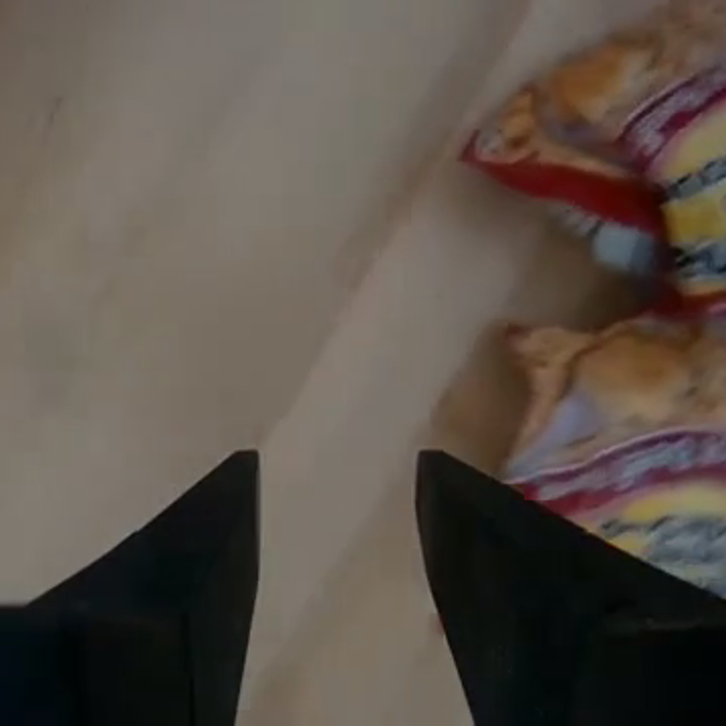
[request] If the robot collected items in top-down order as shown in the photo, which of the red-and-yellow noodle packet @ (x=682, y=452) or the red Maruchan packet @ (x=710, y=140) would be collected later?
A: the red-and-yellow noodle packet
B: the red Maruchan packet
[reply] A
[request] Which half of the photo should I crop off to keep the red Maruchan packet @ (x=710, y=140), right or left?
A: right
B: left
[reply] B
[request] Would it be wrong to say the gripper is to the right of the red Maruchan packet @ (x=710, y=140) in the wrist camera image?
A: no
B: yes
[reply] B
